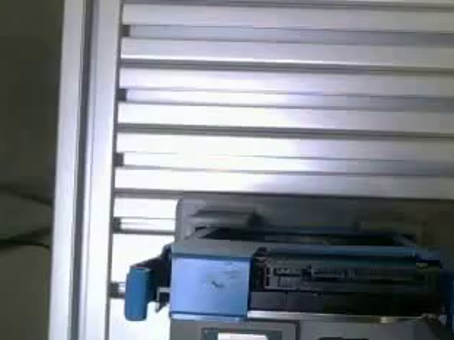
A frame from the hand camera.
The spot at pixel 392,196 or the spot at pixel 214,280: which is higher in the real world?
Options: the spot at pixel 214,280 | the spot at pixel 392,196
the spot at pixel 214,280
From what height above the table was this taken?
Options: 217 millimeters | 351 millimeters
351 millimeters
